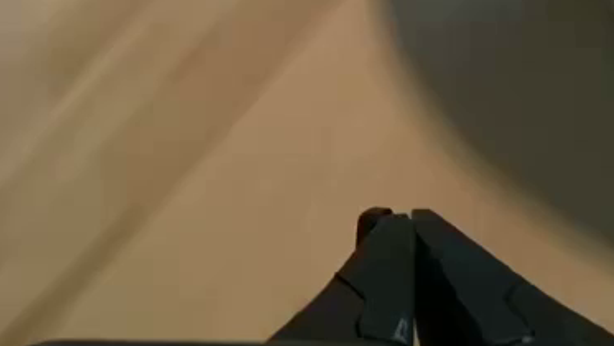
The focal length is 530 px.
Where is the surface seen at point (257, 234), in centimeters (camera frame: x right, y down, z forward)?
(-2.4, 3.0, 27.1)

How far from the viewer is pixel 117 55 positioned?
0.32 metres

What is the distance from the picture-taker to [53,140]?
0.983 ft

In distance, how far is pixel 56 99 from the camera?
30.9 centimetres

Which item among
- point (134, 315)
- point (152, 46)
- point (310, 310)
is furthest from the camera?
point (152, 46)

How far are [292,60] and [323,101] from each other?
0.106 feet

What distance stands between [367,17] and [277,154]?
9.8cm

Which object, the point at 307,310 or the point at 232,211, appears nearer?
the point at 307,310

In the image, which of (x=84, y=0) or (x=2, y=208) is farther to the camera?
(x=84, y=0)

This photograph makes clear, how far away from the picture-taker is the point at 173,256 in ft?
0.89

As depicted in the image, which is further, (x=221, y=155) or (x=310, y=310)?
(x=221, y=155)

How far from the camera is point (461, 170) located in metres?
0.27

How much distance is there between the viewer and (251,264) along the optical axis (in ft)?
0.87

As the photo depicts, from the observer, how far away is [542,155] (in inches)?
10.47

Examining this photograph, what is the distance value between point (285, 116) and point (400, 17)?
0.294 feet

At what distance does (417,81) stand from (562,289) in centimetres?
12.8

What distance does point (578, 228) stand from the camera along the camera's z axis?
252 millimetres

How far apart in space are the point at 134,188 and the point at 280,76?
9.9 centimetres

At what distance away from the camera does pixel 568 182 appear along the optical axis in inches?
10.23

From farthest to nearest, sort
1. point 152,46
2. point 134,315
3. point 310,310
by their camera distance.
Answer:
point 152,46
point 134,315
point 310,310

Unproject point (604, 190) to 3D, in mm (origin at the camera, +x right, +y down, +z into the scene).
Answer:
(148, 9, 256)

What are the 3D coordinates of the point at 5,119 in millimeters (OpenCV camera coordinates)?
(-169, -30, 308)

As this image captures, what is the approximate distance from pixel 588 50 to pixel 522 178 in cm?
8.8
